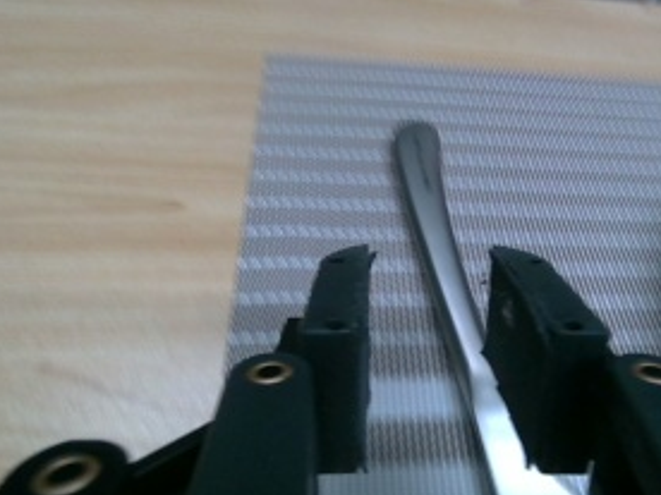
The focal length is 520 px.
Q: Please tell me the depth of the surface at <559, 178> as seen from the camera. In meters, please. Return JSON.
A: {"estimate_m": 0.190}
Q: Give the range difference of the surface at <420, 364> relative to the surface at <101, 491>. In meters, please. Return JSON.
A: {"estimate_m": 0.083}
Q: What's the distance to the surface at <259, 5> from the camera position? In meters, please. Return JSON.
A: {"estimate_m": 0.258}
Q: What distance is there between the surface at <532, 175> and the surface at <101, 491>? In meters, please. Return JSON.
A: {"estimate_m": 0.175}
